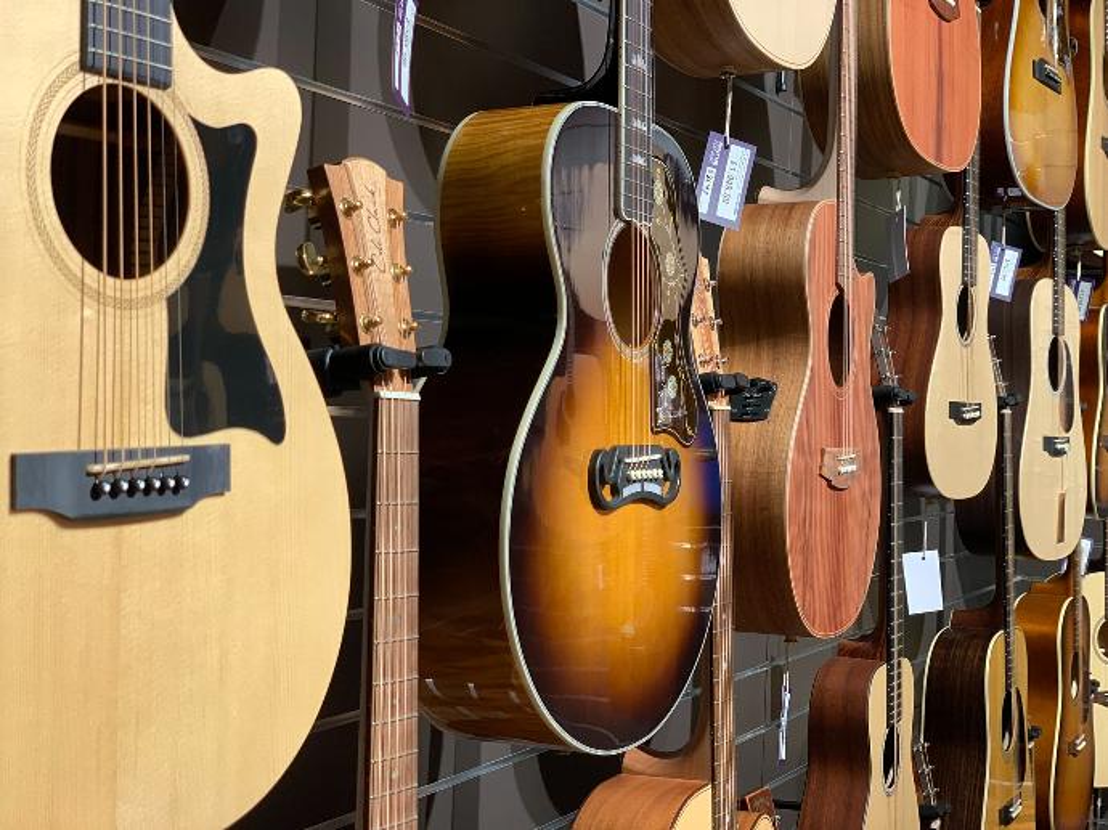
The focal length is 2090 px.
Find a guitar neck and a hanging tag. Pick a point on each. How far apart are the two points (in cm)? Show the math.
Guitar neck: at (395, 617), depth ≈ 173.7 cm
Hanging tag: at (725, 180), depth ≈ 228.9 cm
Difference across the image ≈ 53.1 cm
Depth difference = 228.9 − 173.7 = 55.2 cm
Distance = √(difference across the image² + depth difference²) = √(53.1² + 55.2²) = 76.6 cm
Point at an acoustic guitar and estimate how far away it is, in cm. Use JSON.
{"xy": [871, 681], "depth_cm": 257.2}
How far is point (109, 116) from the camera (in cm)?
152.3
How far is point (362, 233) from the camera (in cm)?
173.5
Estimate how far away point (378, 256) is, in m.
1.75
